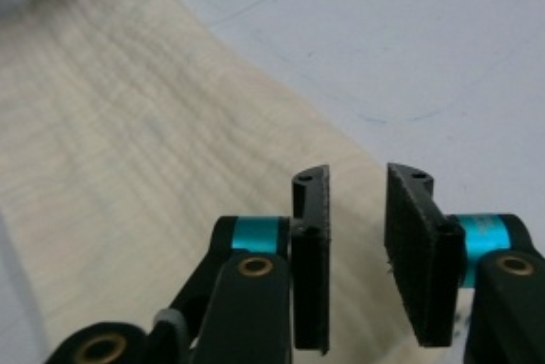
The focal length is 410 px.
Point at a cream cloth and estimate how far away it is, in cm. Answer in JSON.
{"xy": [137, 137], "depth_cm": 20.4}
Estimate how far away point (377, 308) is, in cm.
13.2
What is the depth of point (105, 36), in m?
0.252
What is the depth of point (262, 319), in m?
0.056
